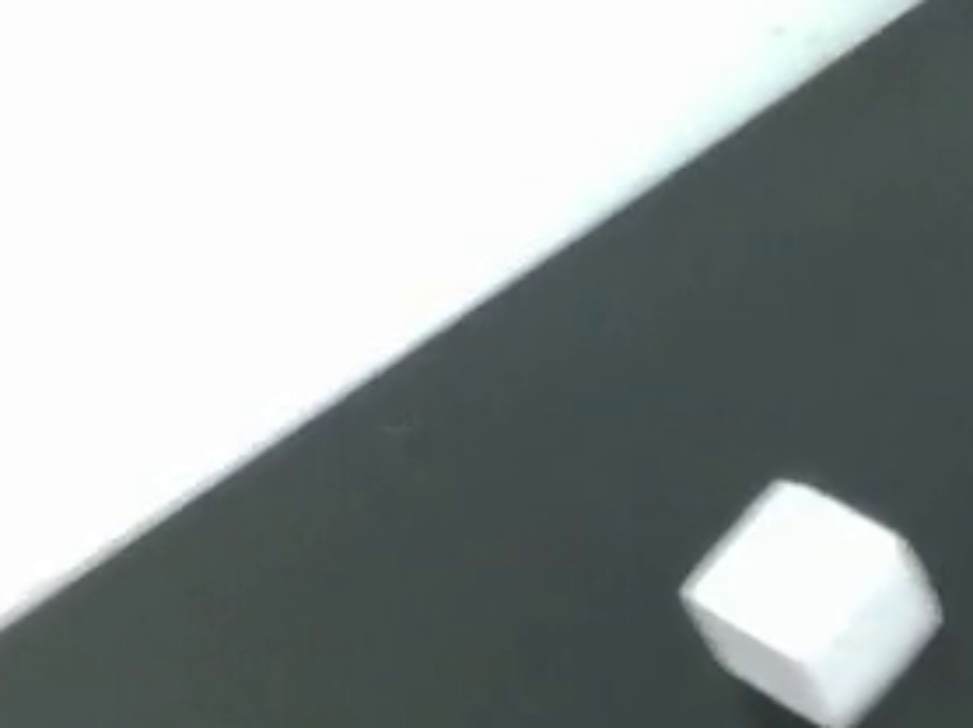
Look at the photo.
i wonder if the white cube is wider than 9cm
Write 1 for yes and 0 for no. 0
